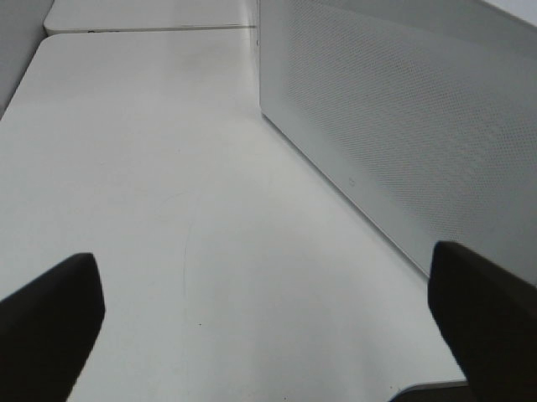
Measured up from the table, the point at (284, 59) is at 0.11 meters.
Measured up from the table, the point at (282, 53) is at 0.12 meters.
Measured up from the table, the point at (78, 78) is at 0.00 meters.
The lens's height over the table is 0.37 meters.
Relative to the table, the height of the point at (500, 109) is 0.20 meters.
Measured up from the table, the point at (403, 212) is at 0.06 meters.
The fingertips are 0.26 meters off the table.
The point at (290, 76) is 0.10 meters above the table.
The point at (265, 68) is 0.08 meters above the table.
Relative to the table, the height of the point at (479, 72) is 0.21 meters.
